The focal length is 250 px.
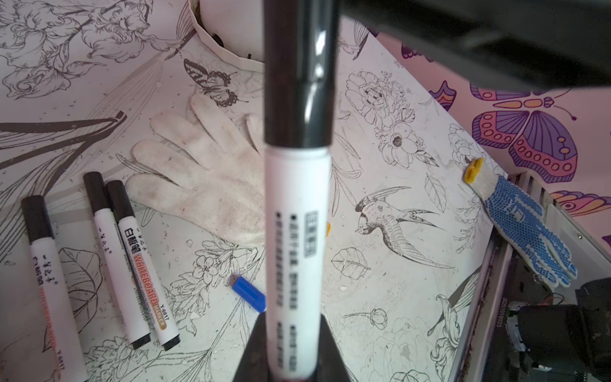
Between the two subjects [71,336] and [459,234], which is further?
[459,234]

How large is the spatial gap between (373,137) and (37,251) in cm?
38.1

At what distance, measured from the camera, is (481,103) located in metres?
0.49

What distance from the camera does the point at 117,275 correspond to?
0.620 ft

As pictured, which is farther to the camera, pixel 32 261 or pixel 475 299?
pixel 475 299

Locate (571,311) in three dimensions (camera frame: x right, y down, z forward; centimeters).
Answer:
(29.2, 12.4, 29.7)

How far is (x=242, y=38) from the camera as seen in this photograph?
30.5 centimetres

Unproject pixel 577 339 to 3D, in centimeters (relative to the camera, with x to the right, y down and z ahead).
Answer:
(28.2, 14.4, 28.2)

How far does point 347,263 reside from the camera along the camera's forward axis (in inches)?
11.32

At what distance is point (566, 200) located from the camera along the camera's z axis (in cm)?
52.0

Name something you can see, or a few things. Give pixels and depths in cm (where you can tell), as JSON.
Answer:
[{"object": "white knit glove", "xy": [208, 182], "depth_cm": 25.3}, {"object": "black pen cap", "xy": [299, 81]}, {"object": "blue-dotted glove", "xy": [524, 230], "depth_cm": 42.4}, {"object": "white pen", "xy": [297, 237]}]

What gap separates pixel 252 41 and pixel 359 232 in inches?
10.12

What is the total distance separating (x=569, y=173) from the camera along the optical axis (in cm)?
49.4

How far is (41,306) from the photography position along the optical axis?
0.568 ft

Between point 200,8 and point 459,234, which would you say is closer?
point 200,8

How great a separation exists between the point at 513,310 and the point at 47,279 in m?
0.49

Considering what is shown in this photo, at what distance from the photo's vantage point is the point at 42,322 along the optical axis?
171mm

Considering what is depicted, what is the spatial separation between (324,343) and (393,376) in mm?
242
